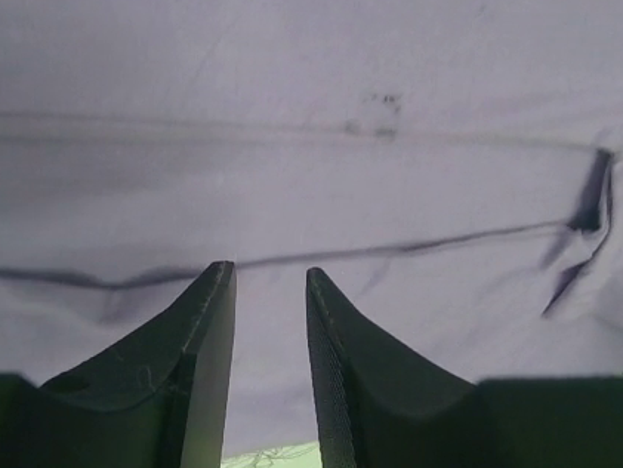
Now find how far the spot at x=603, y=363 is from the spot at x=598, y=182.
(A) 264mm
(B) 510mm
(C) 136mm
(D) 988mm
C
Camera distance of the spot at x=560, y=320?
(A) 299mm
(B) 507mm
A
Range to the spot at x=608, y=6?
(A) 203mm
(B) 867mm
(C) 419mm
A
